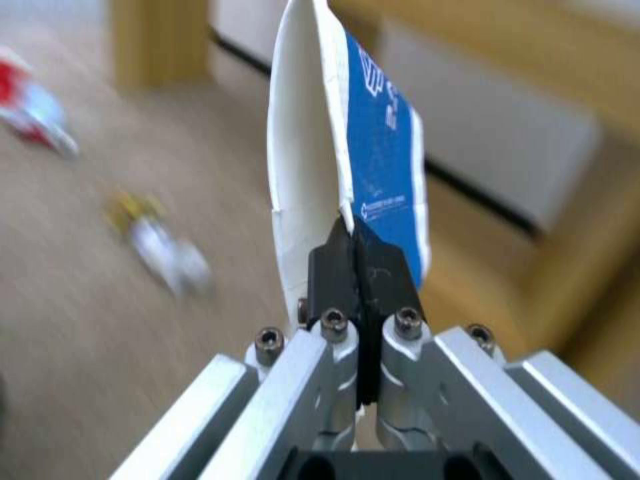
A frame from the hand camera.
sensor-to-pixel (374, 255) distance:
118 mm
pixel (225, 20) distance to camera:
1297 mm
spatial distance pixel (388, 255) to pixel (225, 20):
1412 mm
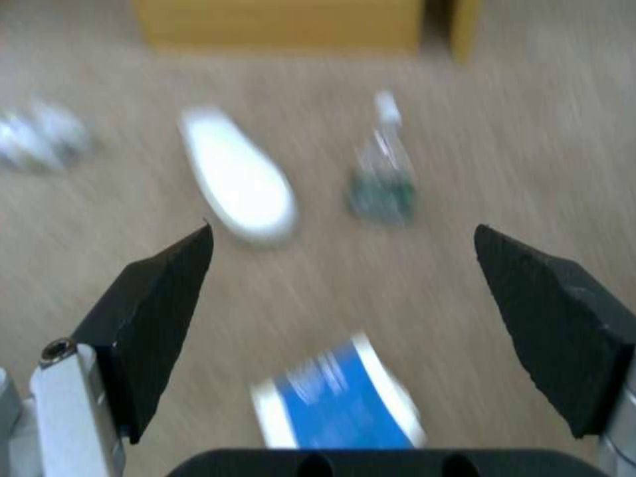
sensor-to-pixel (436, 384) distance:
281 mm
pixel (621, 176) distance to camera:
384 mm
spatial distance pixel (70, 81) to pixel (48, 71):
70 mm
